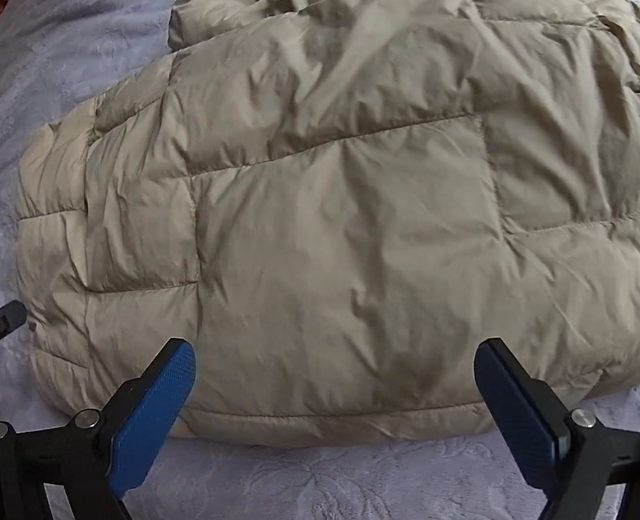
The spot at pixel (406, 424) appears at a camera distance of 15.2 cm.
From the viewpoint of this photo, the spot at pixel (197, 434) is 18.1 cm away.
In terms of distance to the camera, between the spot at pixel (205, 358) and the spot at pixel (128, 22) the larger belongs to the spot at pixel (128, 22).
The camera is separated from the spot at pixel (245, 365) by 17.3 cm.
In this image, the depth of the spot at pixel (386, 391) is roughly 15.2 cm.
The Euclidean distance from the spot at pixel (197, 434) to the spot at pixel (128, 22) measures 44.8 cm.
